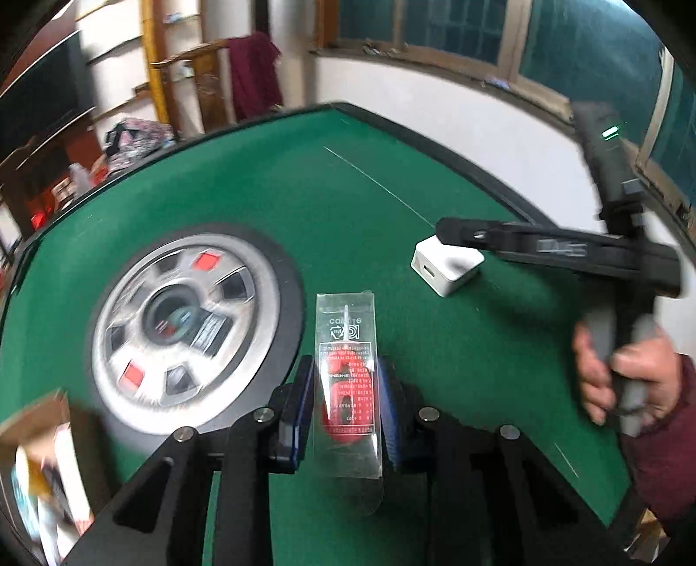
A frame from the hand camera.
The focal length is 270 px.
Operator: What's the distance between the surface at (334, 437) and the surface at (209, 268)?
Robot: 183 mm
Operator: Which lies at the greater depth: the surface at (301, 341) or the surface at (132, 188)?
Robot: the surface at (132, 188)
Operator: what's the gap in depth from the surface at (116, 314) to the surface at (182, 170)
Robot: 165 mm
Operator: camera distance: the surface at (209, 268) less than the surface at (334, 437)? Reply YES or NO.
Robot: NO
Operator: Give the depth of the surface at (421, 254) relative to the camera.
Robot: 207 mm
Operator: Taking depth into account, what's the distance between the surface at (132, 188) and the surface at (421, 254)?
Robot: 454 mm
